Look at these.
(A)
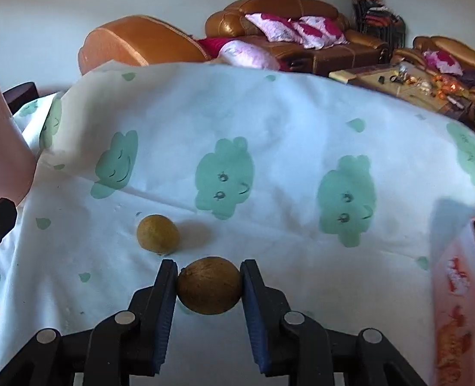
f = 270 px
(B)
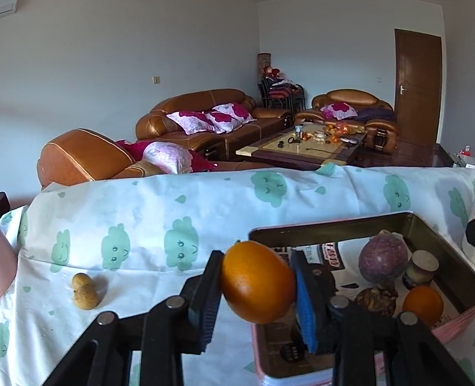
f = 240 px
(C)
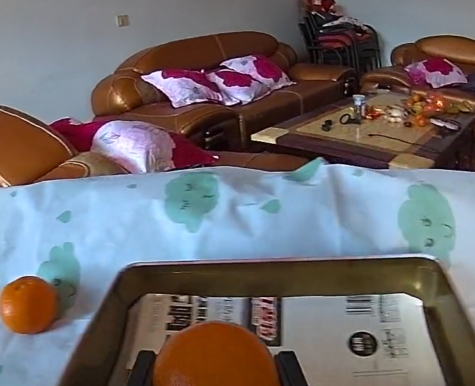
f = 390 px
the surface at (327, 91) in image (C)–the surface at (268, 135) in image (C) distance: 161 cm
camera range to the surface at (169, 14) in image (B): 234 cm
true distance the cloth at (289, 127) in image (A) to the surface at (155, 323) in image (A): 17 cm
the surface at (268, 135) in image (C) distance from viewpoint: 174 cm
